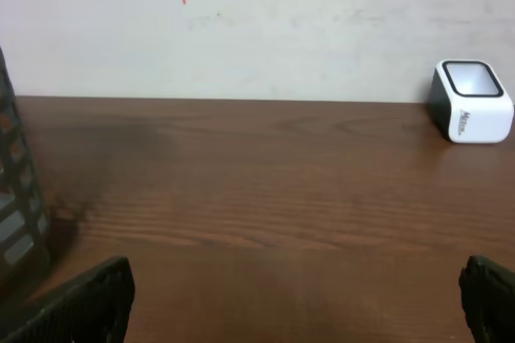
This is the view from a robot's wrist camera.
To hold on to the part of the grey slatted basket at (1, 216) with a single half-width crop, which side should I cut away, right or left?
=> right
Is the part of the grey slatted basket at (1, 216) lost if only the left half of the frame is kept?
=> no
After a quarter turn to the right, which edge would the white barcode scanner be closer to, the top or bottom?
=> bottom
